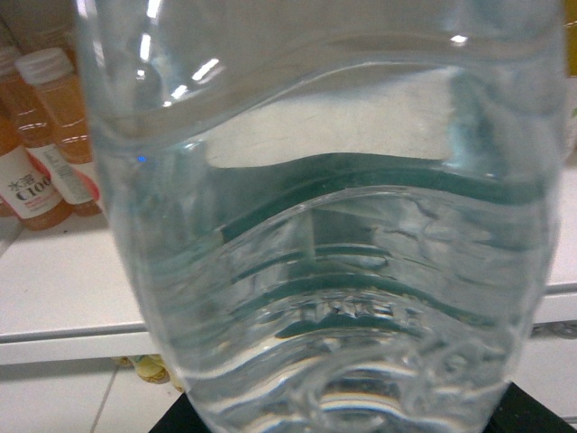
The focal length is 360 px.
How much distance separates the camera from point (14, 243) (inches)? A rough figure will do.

about 19 inches

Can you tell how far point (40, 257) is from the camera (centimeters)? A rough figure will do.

about 44 centimeters

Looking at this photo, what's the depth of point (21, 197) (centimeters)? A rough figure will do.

about 43 centimeters

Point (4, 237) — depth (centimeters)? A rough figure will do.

about 46 centimeters

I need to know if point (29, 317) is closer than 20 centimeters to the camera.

no

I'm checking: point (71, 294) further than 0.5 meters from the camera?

no

